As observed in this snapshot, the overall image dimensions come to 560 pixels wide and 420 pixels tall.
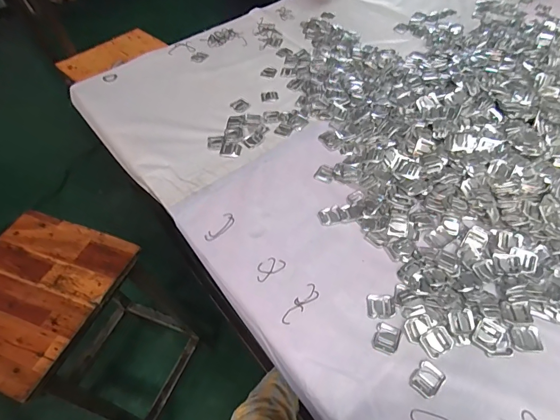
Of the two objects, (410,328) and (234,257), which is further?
(234,257)

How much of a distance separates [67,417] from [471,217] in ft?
4.14

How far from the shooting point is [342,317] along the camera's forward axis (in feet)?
1.54

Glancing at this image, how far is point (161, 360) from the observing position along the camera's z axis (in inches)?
49.00

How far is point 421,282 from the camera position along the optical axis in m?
0.47

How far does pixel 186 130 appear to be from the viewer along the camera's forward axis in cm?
70.6

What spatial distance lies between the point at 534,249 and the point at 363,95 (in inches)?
15.57

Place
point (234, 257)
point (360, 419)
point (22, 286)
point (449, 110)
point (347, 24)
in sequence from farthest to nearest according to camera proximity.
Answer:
point (347, 24), point (22, 286), point (449, 110), point (234, 257), point (360, 419)

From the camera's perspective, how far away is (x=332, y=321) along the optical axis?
46.8cm

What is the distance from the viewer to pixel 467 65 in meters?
0.66

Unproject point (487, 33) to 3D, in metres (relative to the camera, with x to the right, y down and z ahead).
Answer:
(0.448, -0.382, 0.766)

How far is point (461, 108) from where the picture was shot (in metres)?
0.59

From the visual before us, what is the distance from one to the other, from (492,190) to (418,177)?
106 mm

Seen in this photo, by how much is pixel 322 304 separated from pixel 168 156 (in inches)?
15.10

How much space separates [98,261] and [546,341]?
29.10 inches

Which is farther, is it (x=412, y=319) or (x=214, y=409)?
(x=214, y=409)

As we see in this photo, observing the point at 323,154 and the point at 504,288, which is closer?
the point at 504,288

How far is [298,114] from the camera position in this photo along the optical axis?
711 millimetres

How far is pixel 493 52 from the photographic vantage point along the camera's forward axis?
0.68m

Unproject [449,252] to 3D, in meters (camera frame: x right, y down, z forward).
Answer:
(0.238, 0.059, 0.502)

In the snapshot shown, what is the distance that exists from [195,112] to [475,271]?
572mm

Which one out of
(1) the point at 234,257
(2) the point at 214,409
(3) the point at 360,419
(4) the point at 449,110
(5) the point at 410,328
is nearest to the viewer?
(3) the point at 360,419

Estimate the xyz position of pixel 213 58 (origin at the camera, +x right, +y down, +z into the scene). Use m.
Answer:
(-0.150, -0.345, 0.861)
